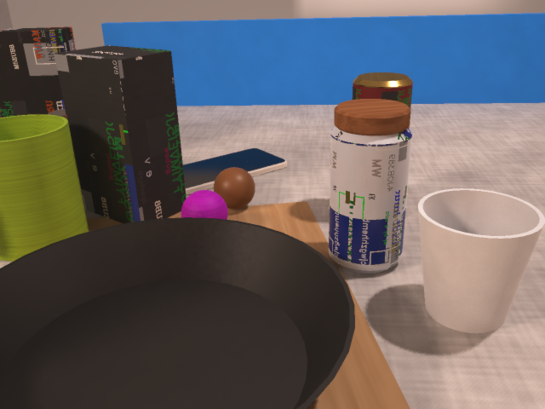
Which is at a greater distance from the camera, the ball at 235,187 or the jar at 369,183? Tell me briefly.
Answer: The ball, by depth.
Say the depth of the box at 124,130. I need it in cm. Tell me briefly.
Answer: 45.8 cm or so.
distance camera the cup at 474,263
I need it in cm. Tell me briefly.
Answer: Roughly 31.4 cm.
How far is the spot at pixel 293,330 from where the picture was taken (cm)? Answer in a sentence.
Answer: The camera is 34.4 cm from the spot at pixel 293,330.
